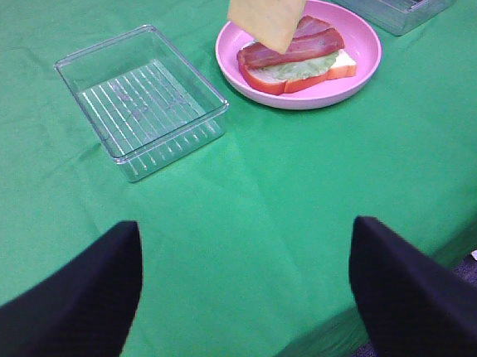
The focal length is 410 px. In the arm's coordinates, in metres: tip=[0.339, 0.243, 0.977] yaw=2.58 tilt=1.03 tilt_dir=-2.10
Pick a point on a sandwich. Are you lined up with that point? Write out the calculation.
Sandwich: pixel (314, 59)
Spot straight below the gripper: below the image
Error right in the image ≈ 0.083 m
Error up in the image ≈ 0.347 m
Image right, in the arm's axes = (cos(yaw), sin(yaw)) = (cos(2.58), sin(2.58)) = (-0.846, 0.533)
Image up, in the arm's axes = (-sin(yaw), cos(yaw)) = (-0.533, -0.846)
Move = error right * image right + error up * image up = 0.083 * (-0.846, 0.533) + 0.347 * (-0.533, -0.846) = (-0.255, -0.249) m
Target = tip + move = (0.339, 0.243) + (-0.255, -0.249) = (0.084, -0.006) m
Distance to move = sqrt((-0.255)^2 + (-0.249)^2) = 0.356 m
Lined up (within 0.02 m)? 0.356 >= 0.02, so no
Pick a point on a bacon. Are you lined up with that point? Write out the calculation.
Bacon: pixel (323, 42)
Spot straight below the gripper: below the image
Error right in the image ≈ 0.097 m
Error up in the image ≈ 0.372 m
Image right, in the arm's axes = (cos(yaw), sin(yaw)) = (cos(2.58), sin(2.58)) = (-0.846, 0.533)
Image up, in the arm's axes = (-sin(yaw), cos(yaw)) = (-0.533, -0.846)
Move = error right * image right + error up * image up = 0.097 * (-0.846, 0.533) + 0.372 * (-0.533, -0.846) = (-0.280, -0.263) m
Target = tip + move = (0.339, 0.243) + (-0.280, -0.263) = (0.059, -0.020) m
Distance to move = sqrt((-0.280)^2 + (-0.263)^2) = 0.384 m
Lined up (within 0.02 m)? 0.384 >= 0.02, so no
